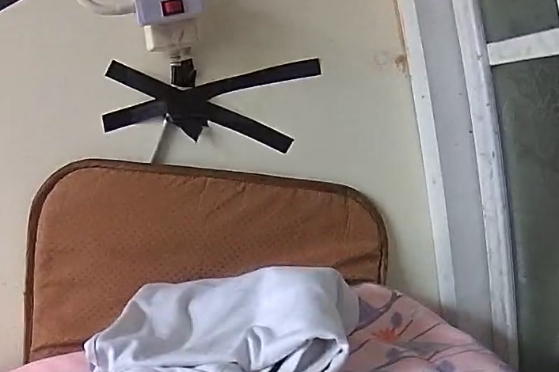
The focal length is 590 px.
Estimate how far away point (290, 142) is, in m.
0.61
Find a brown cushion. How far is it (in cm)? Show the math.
Position in the image: (112, 228)
Endpoints: (27, 267), (359, 193)
Span in pixels = √((359 - 27)² + (267 - 193)²) = 340 px
True span ≈ 36.1 cm
Depth = focal length × true span / span in pixels = 590 × 36.1 / 340 = 62.6 cm
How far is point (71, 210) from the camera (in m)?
0.56
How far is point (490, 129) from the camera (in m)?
0.57
